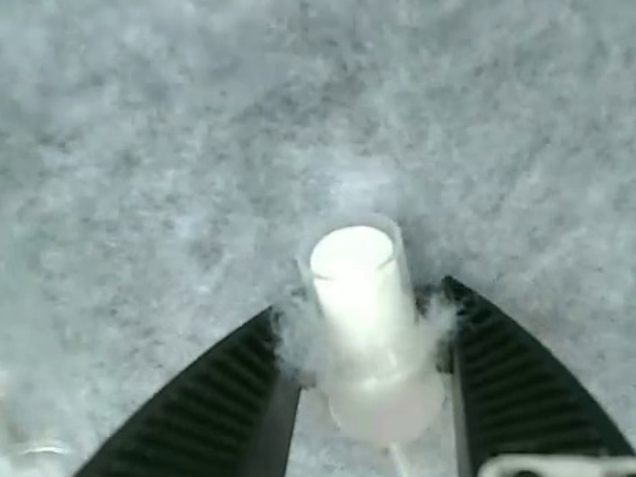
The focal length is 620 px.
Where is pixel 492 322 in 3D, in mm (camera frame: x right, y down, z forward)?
(31, 15, 109)

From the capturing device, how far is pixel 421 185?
0.328 feet

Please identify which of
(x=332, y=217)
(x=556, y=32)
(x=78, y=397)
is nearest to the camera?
(x=556, y=32)

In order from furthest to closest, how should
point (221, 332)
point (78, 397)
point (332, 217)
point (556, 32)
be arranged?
point (78, 397) > point (221, 332) > point (332, 217) > point (556, 32)

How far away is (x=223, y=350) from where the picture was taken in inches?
4.32

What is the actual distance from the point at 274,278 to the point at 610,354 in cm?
7.2

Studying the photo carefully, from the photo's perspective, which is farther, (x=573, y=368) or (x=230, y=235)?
(x=573, y=368)

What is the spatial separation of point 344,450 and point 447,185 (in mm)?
90

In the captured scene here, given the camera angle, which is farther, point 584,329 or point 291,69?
point 584,329

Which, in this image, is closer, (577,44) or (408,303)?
(577,44)

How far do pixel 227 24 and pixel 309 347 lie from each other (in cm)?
5.9

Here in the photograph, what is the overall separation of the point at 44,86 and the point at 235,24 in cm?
3.0

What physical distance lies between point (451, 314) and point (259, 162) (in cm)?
4.4

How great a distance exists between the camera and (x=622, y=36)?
80 millimetres

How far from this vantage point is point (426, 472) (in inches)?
6.58

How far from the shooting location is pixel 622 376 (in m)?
0.134

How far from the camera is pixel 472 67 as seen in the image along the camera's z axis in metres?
0.085

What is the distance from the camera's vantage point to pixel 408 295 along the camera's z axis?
11.1 centimetres

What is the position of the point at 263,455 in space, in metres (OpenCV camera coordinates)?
(-0.008, 0.033, 0.096)

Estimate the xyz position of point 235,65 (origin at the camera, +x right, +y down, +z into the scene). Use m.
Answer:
(-0.011, -0.024, 0.087)

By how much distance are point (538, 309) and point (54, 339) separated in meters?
0.099

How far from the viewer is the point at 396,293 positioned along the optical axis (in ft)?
0.354

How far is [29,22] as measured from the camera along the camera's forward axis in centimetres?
8.5
